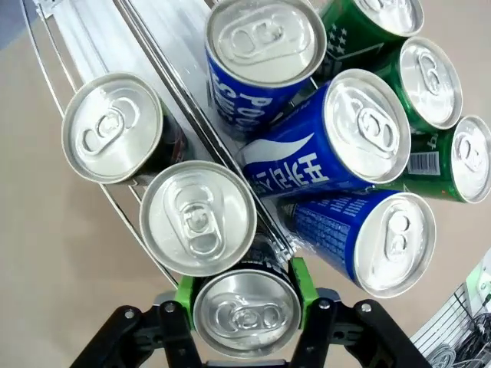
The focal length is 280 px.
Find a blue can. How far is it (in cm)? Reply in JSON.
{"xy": [343, 139], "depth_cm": 10.7}
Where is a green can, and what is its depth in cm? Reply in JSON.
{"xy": [418, 70], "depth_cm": 11.5}
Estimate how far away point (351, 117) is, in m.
0.11
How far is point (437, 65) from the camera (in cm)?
11.7
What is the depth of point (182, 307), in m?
0.10
